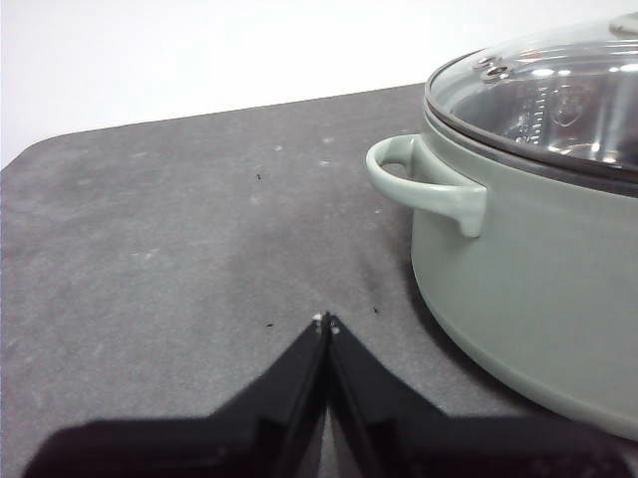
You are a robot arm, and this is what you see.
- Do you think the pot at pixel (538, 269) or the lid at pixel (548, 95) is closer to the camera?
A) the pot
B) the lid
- A
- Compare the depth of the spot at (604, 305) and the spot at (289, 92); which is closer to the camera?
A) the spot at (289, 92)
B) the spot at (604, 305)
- B
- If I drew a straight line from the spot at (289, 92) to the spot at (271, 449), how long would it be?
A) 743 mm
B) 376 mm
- A
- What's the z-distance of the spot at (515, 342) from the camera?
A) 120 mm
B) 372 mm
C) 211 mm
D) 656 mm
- C
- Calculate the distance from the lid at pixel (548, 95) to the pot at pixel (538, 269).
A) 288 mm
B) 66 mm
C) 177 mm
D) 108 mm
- C
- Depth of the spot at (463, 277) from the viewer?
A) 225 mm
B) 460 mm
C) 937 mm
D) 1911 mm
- A
